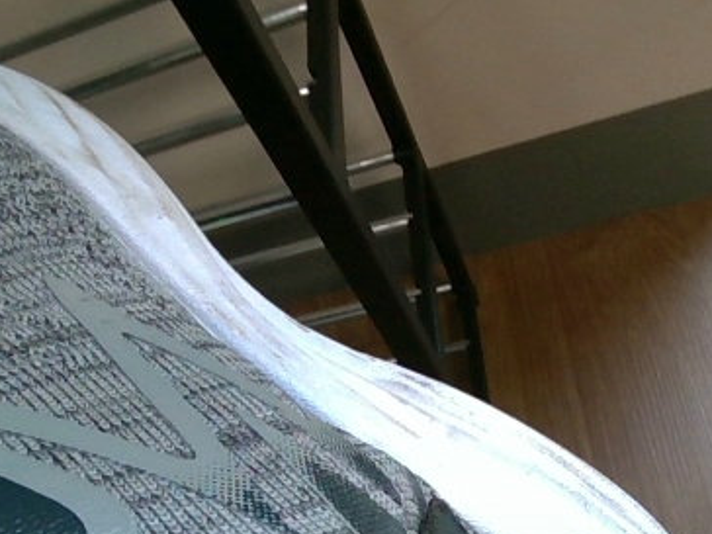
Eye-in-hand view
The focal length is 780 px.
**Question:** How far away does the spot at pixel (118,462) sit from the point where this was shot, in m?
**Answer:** Approx. 0.079 meters

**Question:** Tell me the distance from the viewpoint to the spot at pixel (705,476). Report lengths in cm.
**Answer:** Approx. 53.1 centimeters

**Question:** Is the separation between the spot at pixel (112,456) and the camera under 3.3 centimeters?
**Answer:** No

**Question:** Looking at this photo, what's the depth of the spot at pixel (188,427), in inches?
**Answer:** Approx. 3.4 inches

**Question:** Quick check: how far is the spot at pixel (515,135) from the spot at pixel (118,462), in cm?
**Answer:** Approx. 51.1 centimeters

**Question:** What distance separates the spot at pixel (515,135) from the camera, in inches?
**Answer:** Approx. 22.0 inches

